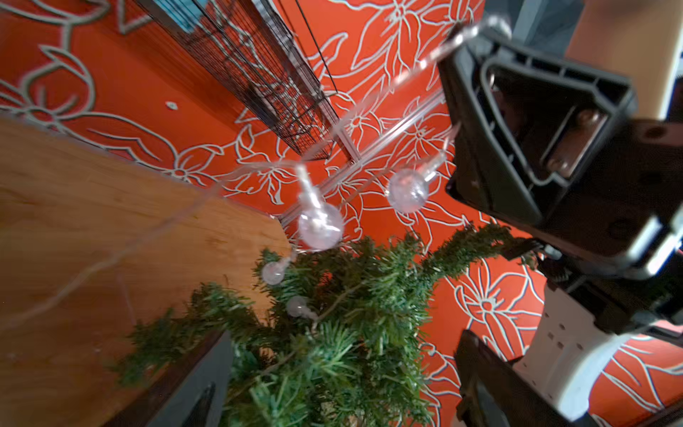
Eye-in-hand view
Prompt: how far left right up down to get on the tree
Report lengths in inches. Digits only. Positive means right and down.
Response: [+0.1, +3.5]

Prompt: The tree — how far ahead of the fingertips along the approach axis, in inches? Digits only.
Response: 2.3

